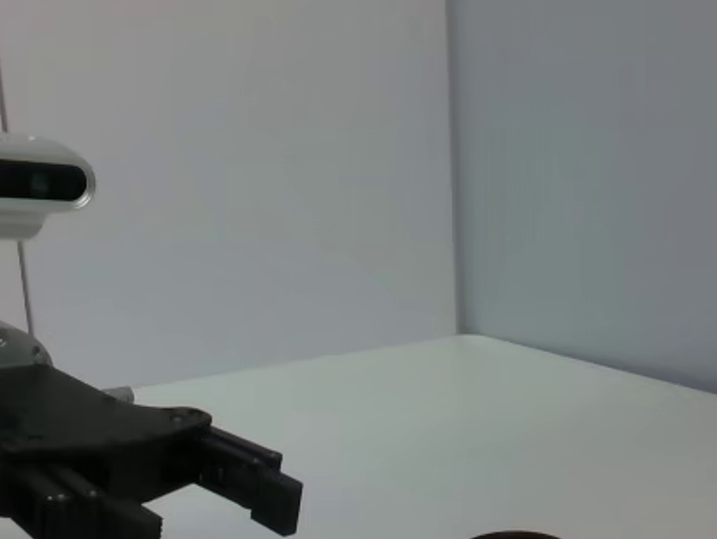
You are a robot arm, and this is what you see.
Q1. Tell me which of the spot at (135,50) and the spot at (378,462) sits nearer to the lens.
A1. spot at (378,462)

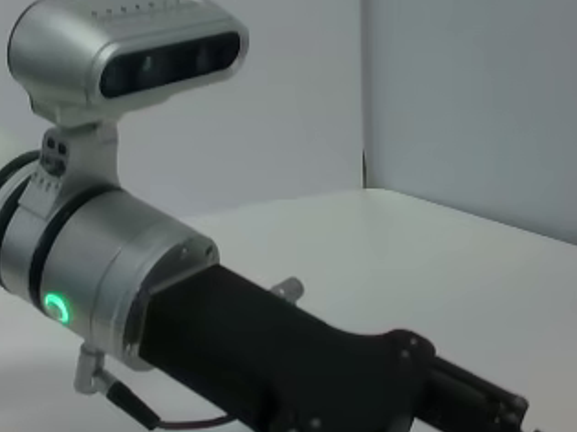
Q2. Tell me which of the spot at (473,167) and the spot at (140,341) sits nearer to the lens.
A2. spot at (140,341)

